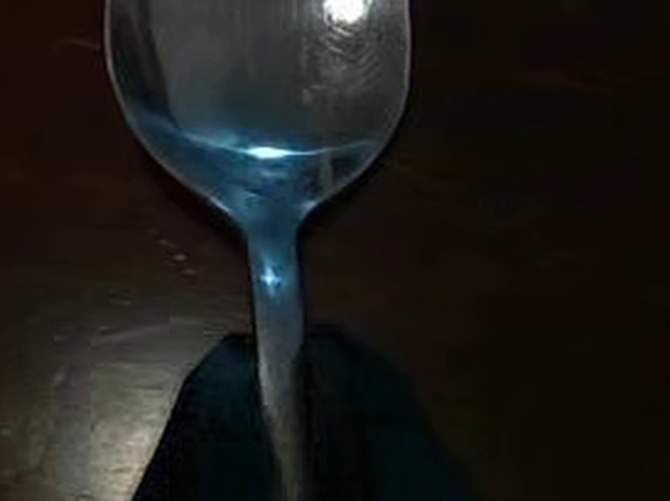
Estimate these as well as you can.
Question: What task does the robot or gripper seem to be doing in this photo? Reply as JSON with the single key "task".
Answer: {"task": "reaching for or handling a spoon"}

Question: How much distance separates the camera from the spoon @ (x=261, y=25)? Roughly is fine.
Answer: 11 cm

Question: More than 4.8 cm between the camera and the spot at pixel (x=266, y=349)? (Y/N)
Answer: Y

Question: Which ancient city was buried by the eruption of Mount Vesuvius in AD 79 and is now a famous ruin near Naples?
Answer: Pompeii

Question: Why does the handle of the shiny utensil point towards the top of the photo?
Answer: It doesn't; it points towards the bottom.

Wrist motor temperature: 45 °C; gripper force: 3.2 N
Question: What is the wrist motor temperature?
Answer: 45 °C

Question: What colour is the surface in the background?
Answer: Dark brown

